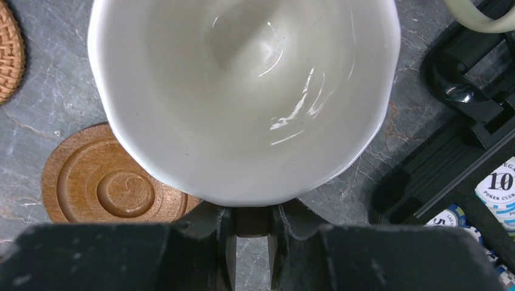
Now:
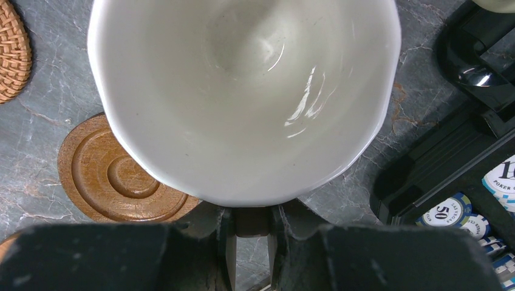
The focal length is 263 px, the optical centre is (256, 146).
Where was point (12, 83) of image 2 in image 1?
[0, 90]
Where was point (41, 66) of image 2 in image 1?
[34, 74]
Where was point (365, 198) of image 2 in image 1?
[362, 214]
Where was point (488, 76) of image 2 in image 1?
[472, 93]
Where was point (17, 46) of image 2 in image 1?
[10, 52]
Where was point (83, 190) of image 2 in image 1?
[67, 209]
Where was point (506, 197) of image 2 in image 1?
[496, 208]
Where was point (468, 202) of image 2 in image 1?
[462, 214]
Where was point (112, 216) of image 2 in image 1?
hidden
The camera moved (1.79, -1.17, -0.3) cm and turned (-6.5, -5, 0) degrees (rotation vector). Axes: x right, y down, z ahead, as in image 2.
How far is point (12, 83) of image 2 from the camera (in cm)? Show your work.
Same point in image 1: (0, 90)
Lens distortion: small
Corrected for the turn = (0, 90) rotated by (6.5, 5, 0) degrees = (35, 64)
Disparity in x = 35 − 12 = 23 px
Pixels from centre = 35 − 256 = -221 px
Depth = (focal length × move right − pixels from centre × move ahead) / disparity = (263 × 1.79 − (-221) × (-0.3)) / 23 = (470.77 − 66.3) / 23 = 404.47 / 23 = 17.6 cm
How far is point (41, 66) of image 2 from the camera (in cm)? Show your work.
Same point in image 1: (34, 74)
Lens distortion: small
Corrected for the turn = (34, 74) rotated by (6.5, 5, 0) degrees = (64, 47)
Disparity in x = 64 − 41 = 23 px
Pixels from centre = 64 − 256 = -192 px
Depth = (focal length × move right − pixels from centre × move ahead) / disparity = (263 × 1.79 − (-192) × (-0.3)) / 23 = (470.77 − 57.6) / 23 = 413.17 / 23 = 18.0 cm
